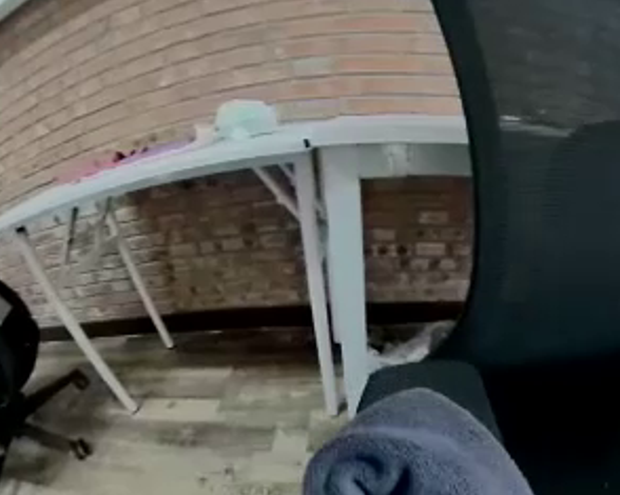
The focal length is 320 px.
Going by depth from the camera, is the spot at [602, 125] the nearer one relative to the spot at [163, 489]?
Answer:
Yes
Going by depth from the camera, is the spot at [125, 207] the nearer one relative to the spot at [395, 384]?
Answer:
No
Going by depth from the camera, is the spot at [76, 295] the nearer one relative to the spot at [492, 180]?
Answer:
No
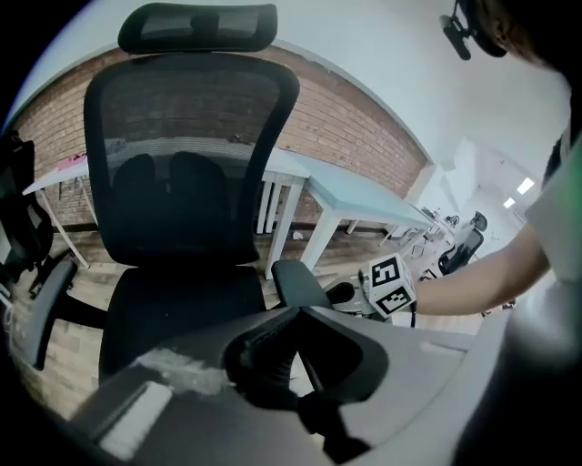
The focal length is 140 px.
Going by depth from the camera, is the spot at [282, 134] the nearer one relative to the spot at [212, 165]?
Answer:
No
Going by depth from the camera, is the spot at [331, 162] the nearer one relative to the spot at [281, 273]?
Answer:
No
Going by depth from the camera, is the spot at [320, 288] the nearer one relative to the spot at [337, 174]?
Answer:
Yes
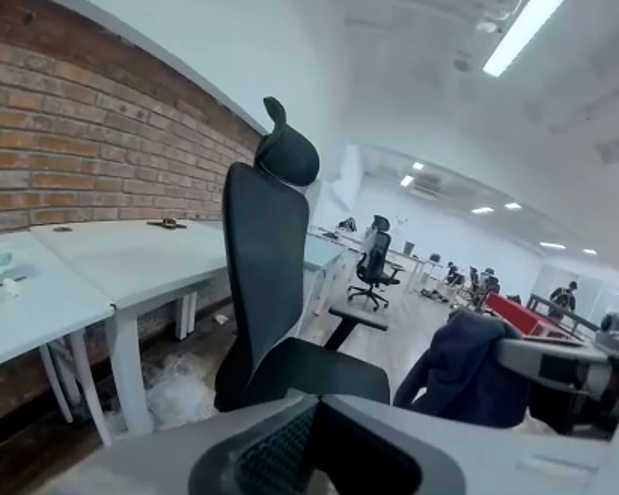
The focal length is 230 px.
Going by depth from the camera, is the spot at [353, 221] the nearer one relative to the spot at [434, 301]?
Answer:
No
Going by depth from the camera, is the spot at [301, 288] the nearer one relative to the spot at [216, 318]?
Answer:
Yes
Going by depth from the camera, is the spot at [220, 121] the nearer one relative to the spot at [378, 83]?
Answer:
Yes
